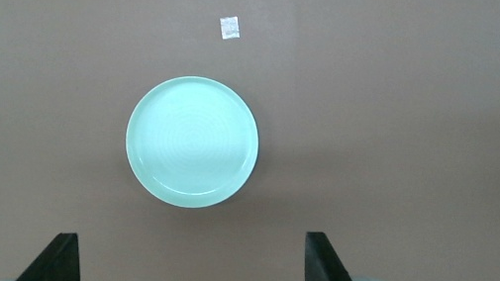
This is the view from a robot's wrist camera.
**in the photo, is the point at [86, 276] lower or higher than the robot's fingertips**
The point at [86, 276] is lower in the photo.

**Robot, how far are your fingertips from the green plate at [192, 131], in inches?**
I'd put it at 15.1 in.

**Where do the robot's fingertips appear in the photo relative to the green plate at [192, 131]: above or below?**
In the photo, the robot's fingertips are below the green plate at [192, 131].

